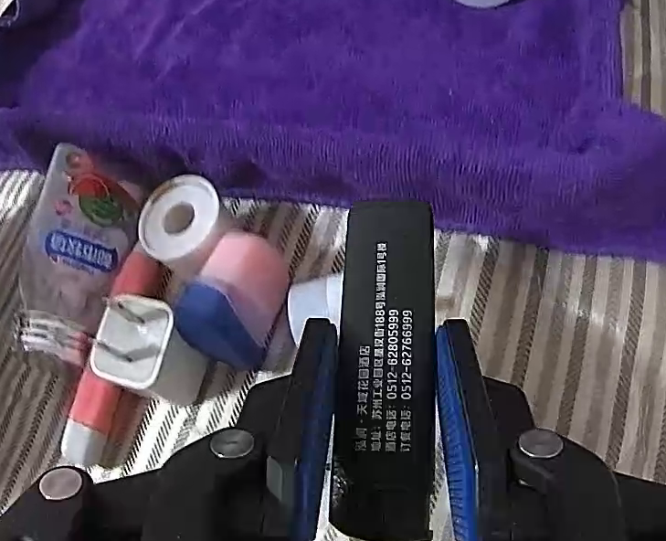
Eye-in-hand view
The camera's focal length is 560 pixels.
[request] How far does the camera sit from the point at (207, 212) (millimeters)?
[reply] 171 millimetres
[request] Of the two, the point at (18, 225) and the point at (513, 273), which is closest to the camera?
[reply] the point at (513, 273)
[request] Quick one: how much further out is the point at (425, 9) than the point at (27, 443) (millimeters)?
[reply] 36 millimetres
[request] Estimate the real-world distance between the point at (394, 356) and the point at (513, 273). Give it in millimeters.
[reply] 71 millimetres
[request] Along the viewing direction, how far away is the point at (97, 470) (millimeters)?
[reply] 175 millimetres
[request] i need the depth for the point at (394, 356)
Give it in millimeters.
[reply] 115 millimetres
